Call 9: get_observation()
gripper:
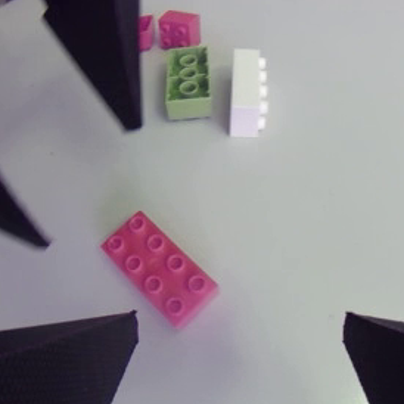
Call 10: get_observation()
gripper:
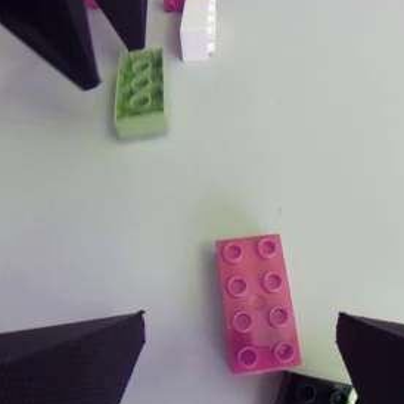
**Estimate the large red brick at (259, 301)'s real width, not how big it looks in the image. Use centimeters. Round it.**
3

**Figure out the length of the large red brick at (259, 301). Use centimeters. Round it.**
6

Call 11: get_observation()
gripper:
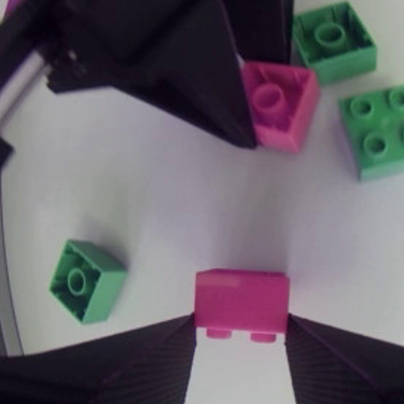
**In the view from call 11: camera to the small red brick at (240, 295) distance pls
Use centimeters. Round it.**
11

